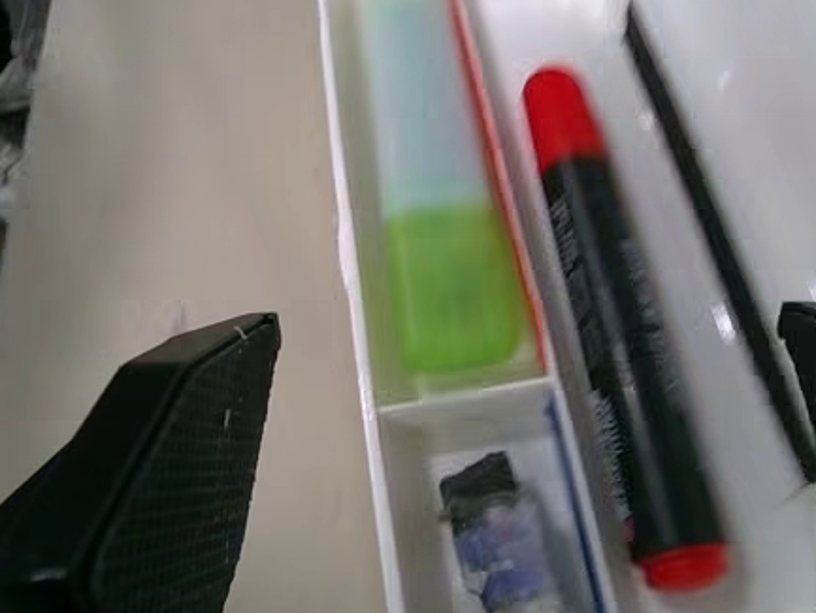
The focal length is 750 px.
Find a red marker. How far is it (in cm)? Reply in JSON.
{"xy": [656, 472], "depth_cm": 14.7}
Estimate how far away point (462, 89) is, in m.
0.197
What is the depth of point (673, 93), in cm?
19.8
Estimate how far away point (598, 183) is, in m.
0.176
